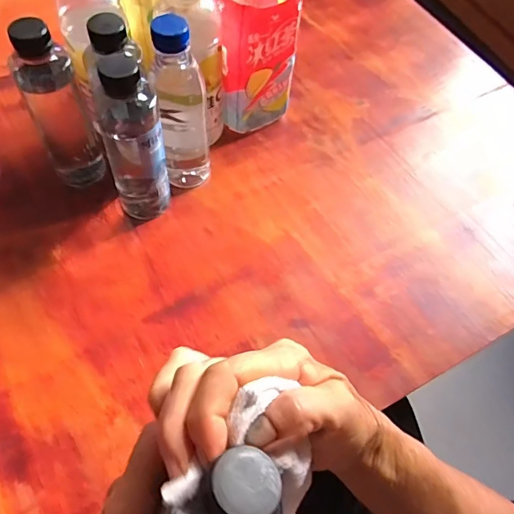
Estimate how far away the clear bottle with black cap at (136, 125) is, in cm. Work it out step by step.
Endpoints: (117, 52), (147, 220)
True size ≈ 15.9 cm
Size in pixels = √((147 - 117)² + (220 - 52)²) = 171 px
Focal length ≈ 470 px
Depth = focal length · true size / size in pixels = 470 · 15.9 / 171 = 43.7 cm
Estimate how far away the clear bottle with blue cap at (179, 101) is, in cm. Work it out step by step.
Endpoints: (164, 13), (196, 186)
True size ≈ 17.5 cm
Size in pixels = √((196 - 164)² + (186 - 13)²) = 176 px
Depth = focal length · true size / size in pixels = 470 · 17.5 / 176 = 46.7 cm
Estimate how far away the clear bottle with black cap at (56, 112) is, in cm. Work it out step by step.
Endpoints: (21, 17), (88, 185)
True size ≈ 17.7 cm
Size in pixels = √((88 - 21)² + (185 - 17)²) = 181 px
Depth = focal length · true size / size in pixels = 470 · 17.7 / 181 = 46.0 cm
